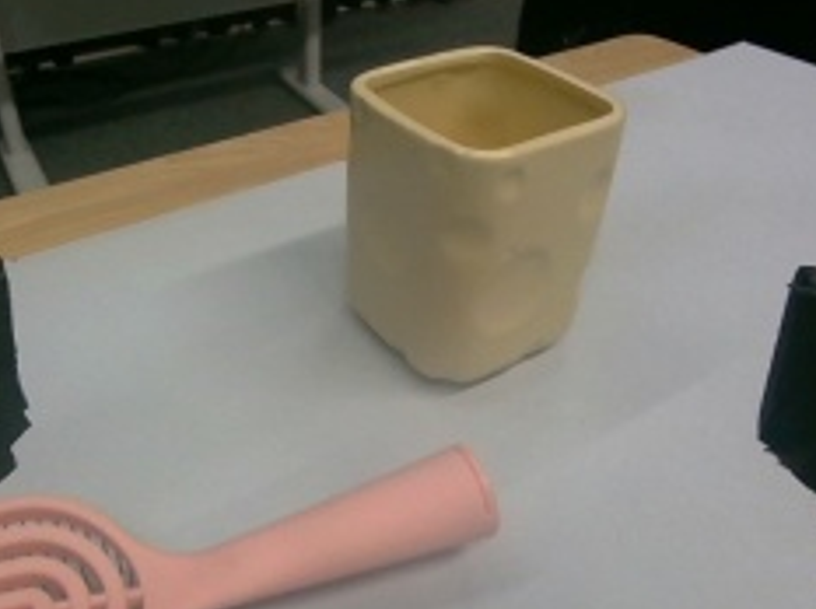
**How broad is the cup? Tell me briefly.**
Width-wise, the cup comes in at 9.8cm.

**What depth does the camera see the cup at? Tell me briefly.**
The depth of the cup is 26.0cm.

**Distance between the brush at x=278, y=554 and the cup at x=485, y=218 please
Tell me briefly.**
The distance from the brush to the cup is 12.8cm.

